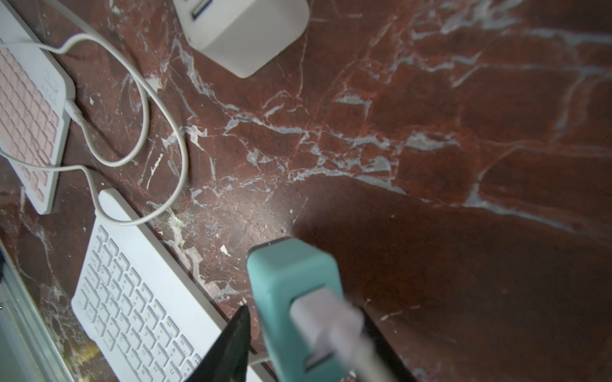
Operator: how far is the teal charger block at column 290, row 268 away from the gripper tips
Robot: 4 centimeters
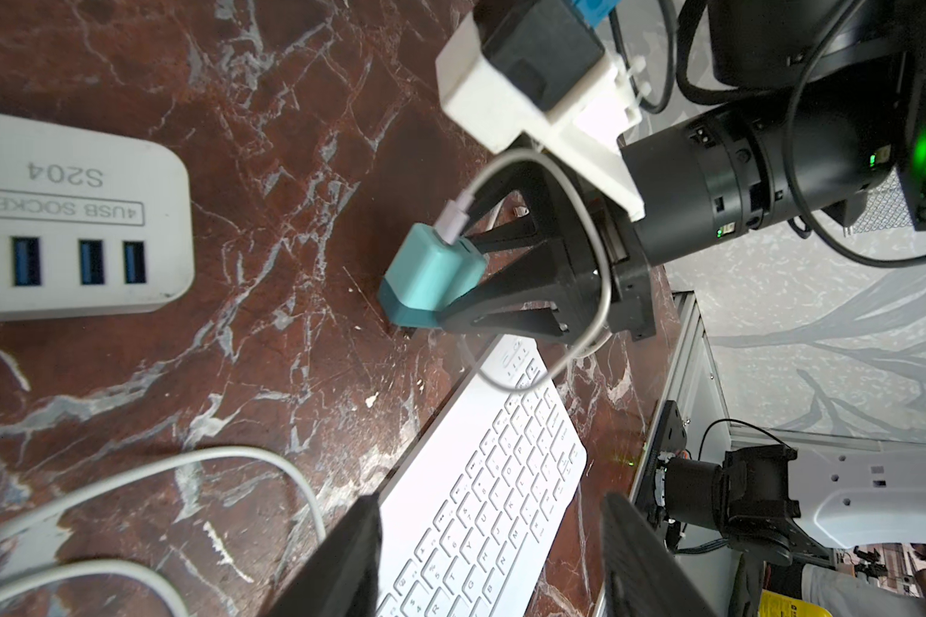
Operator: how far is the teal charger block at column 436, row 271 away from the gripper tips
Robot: 12 centimeters
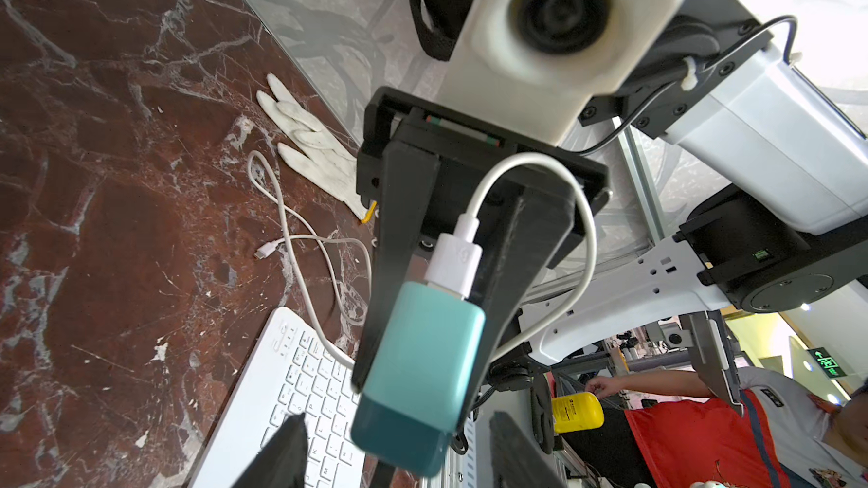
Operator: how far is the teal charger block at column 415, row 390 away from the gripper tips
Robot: 2 centimeters
